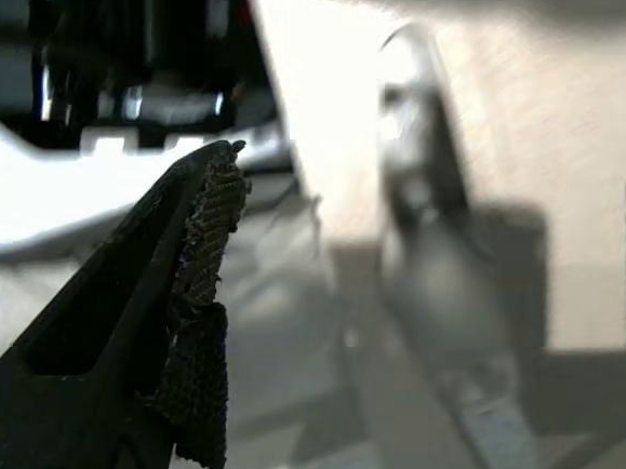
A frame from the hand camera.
Range to the surface at (522, 142)? (Unit: cm) A rough figure will do. Answer: 19
How far does the camera sit from the surface at (280, 38)? (Unit: cm) A rough figure will do. Answer: 20
For the log: distance between the surface at (377, 391) and the surface at (607, 209)? (Unit: cm) A rough figure will do. Answer: 9
If you measured straight from the surface at (301, 133) to the surface at (280, 38) with a ruler, what would you get? (Unit: cm) A rough figure will do. Answer: 3
What's the camera depth reading for the surface at (404, 119)? (Unit: cm) A rough figure will do. Answer: 20
Depth reading at the surface at (377, 391)? (Unit: cm) A rough figure will do. Answer: 21
what is distance between the surface at (522, 142) and the surface at (488, 332)
(Unit: cm) A rough figure will do. Answer: 6
i need the depth for the surface at (301, 133)
(Unit: cm) A rough figure will do. Answer: 20
